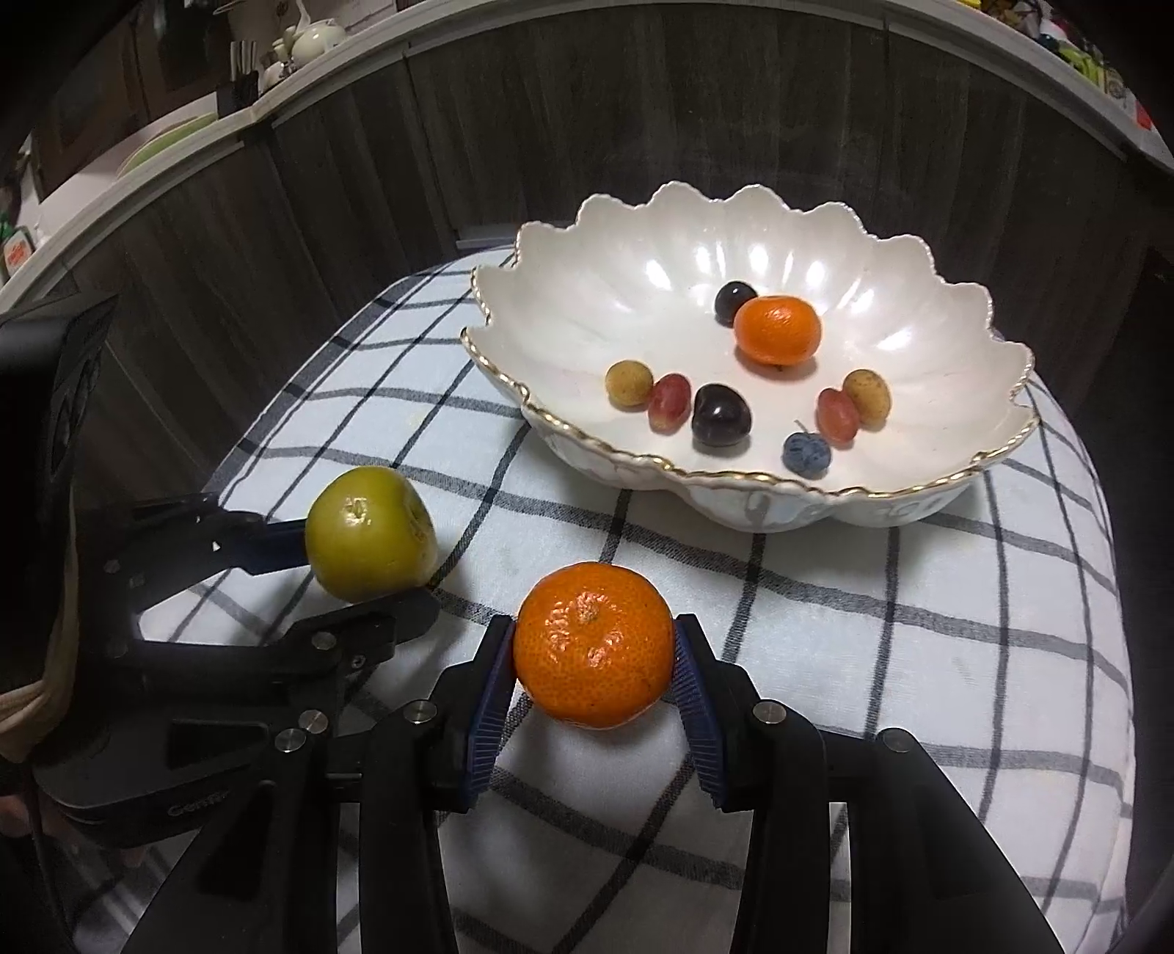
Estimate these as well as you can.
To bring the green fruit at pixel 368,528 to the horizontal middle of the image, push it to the right.
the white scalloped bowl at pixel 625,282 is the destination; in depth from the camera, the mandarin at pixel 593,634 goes farther
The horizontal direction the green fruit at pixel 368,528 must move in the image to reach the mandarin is right.
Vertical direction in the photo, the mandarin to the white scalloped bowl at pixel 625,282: up.
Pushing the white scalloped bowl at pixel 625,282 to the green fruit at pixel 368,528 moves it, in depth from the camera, closer
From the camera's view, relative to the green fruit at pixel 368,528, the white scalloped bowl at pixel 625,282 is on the right.
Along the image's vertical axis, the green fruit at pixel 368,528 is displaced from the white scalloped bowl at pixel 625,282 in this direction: down.
